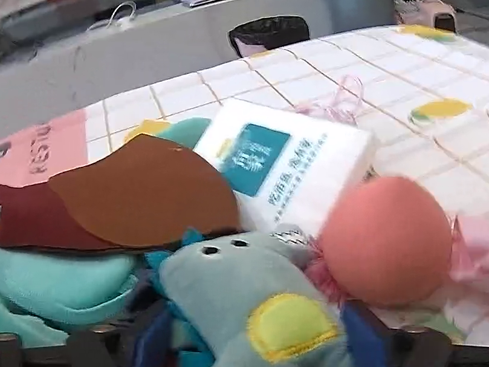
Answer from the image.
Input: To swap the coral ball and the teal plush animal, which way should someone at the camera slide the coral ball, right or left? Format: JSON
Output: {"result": "left"}
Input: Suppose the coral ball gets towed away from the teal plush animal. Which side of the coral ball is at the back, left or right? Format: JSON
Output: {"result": "left"}
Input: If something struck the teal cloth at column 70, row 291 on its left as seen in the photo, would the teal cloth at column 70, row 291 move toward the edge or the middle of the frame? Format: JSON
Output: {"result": "the middle"}
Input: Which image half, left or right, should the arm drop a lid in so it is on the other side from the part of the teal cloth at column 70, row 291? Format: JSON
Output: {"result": "right"}
